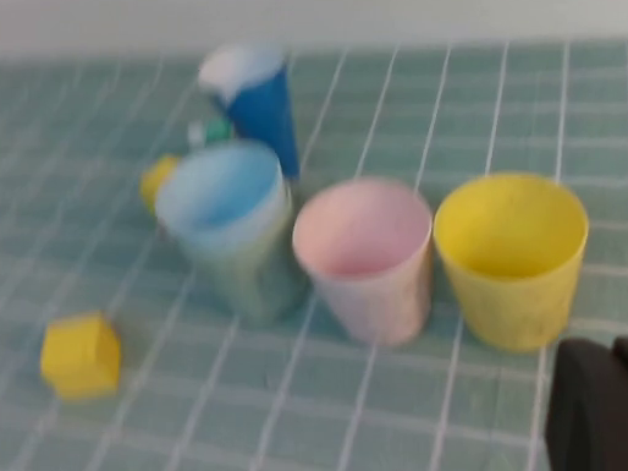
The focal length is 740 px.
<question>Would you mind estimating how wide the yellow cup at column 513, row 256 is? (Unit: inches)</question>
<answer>2.8</answer>
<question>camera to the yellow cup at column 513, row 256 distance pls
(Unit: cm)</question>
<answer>43.4</answer>
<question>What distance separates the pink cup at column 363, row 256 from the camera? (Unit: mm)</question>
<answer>451</answer>
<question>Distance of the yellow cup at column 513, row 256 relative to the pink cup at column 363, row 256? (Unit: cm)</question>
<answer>8.8</answer>
